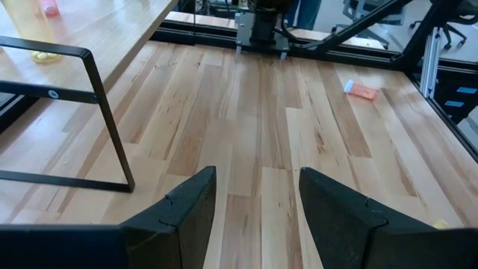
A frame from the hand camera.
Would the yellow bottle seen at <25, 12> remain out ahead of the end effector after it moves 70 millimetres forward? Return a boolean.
true
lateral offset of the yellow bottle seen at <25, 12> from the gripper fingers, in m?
0.177 metres left or so.
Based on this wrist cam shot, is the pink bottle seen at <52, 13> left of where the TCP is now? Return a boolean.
true
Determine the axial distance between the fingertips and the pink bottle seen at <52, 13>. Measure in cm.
The pink bottle seen at <52, 13>: 20.5 centimetres.
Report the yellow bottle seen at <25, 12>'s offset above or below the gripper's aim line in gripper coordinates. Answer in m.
Shift 0.082 metres up.
